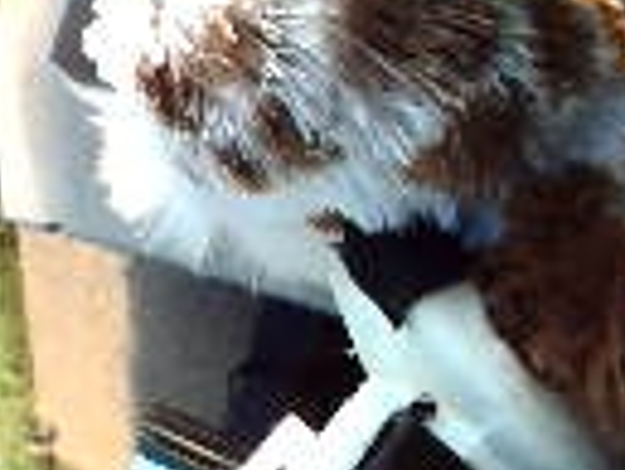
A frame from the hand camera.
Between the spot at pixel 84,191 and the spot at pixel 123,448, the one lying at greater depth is the spot at pixel 123,448.
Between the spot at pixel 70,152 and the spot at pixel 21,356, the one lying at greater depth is the spot at pixel 21,356.
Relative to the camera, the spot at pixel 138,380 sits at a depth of 1.22 m.
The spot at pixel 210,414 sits 1.20 m from the camera.
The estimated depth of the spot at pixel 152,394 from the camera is 1.22 m.
